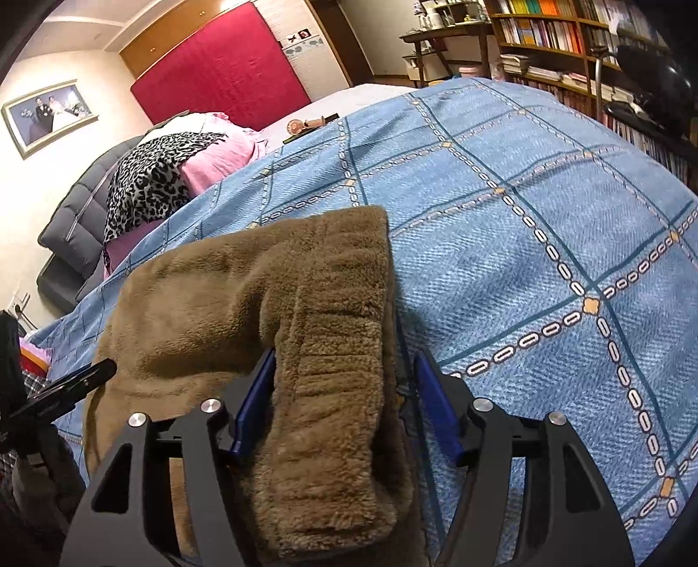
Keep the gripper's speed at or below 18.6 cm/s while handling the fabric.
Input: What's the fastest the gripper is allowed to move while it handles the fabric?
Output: 18.6 cm/s
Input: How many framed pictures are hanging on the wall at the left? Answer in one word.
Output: One
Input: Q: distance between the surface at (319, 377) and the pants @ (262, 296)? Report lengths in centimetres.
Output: Roughly 4.8 cm.
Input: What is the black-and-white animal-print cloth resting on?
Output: The animal-print cloth is draped on a dark grey padded chair.
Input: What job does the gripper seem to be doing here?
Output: It seems to be folding a fuzzy brown garment.
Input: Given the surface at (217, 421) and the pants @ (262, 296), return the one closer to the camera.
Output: The surface at (217, 421) is in front.
